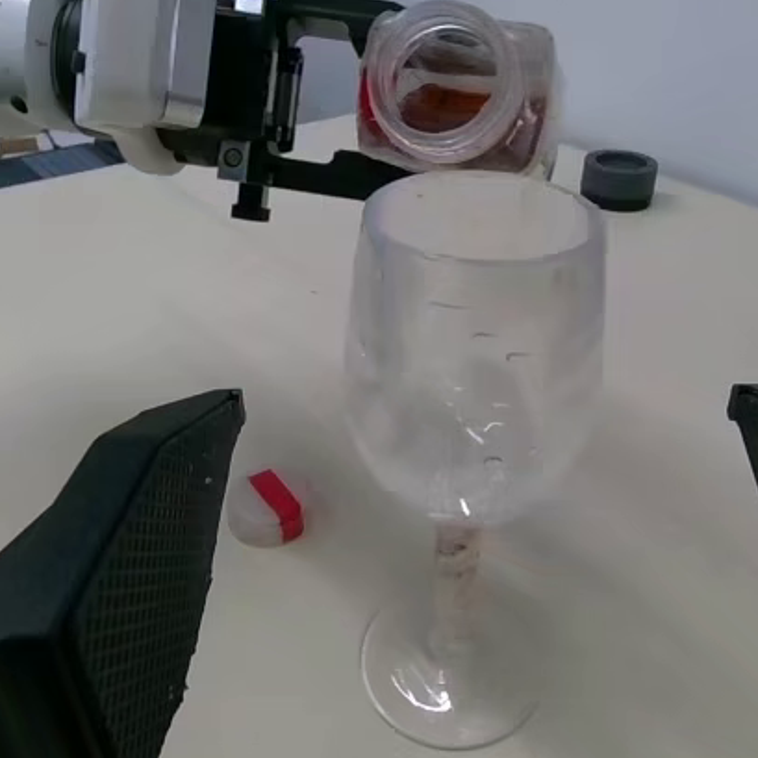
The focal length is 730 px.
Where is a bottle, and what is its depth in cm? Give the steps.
Position in the image: (454, 82)
Edge pixels: (359, 81), (557, 92)
Span in the image = sqrt((557 - 359)^2 + (92 - 81)^2) = 198 px
Real span ≈ 6.1 cm
Distance = focal length * real span / span in the image = 730 * 6.1 / 198 = 22.5 cm
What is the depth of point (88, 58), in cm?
20.9
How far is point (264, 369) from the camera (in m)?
0.418
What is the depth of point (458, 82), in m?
0.218
